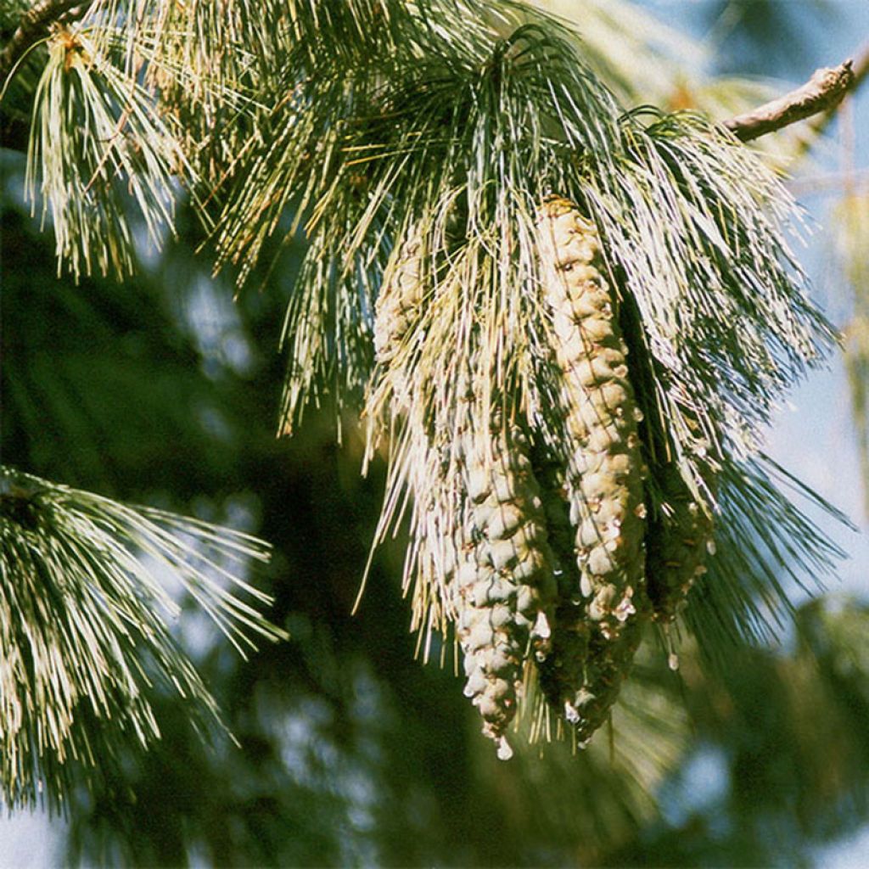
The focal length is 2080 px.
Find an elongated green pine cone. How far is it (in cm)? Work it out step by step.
Pixel: (595, 458)
Opposite edges: (574, 206), (604, 719)
Apparent span = √((604 − 574)² + (719 − 206)²) = 514 px
True span ≈ 19.3 cm
Depth = focal length × true span ÷ apparent span = 2080 × 19.3 ÷ 514 = 78.1 cm
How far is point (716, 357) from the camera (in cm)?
85.8
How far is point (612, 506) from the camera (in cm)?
76.8
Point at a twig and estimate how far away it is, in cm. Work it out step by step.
Pixel: (797, 103)
Opposite edges: (734, 135), (865, 72)
Apparent span = √((865 − 734)² + (135 − 72)²) = 145 px
True span ≈ 6.1 cm
Depth = focal length × true span ÷ apparent span = 2080 × 6.1 ÷ 145 = 87.5 cm
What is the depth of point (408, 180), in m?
0.903
